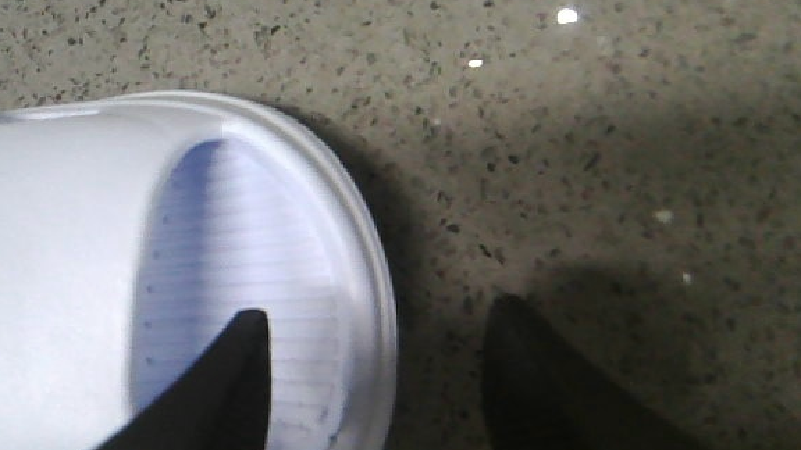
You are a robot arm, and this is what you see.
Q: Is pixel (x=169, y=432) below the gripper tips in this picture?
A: Yes.
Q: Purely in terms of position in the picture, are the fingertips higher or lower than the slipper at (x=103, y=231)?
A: The fingertips are lower in the picture.
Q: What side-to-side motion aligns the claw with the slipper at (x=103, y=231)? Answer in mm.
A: I'd say 56 mm left.
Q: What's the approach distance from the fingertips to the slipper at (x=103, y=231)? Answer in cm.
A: Close to 3 cm.
